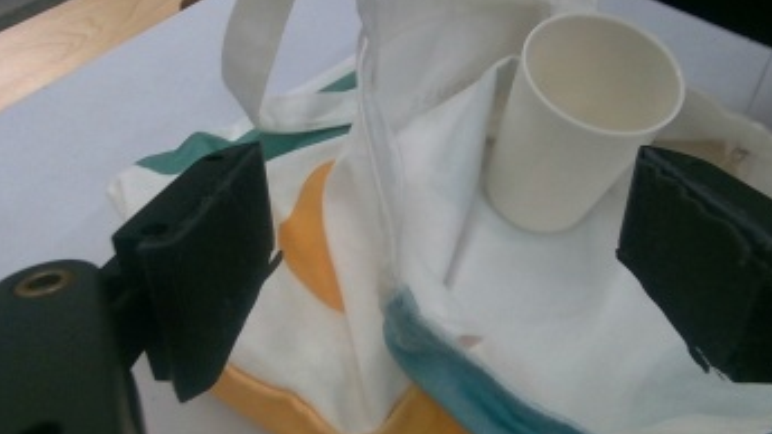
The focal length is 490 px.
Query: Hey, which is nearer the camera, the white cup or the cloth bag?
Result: The cloth bag.
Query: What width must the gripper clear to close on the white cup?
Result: About 0.068 m.
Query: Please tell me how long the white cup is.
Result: About 0.112 m.
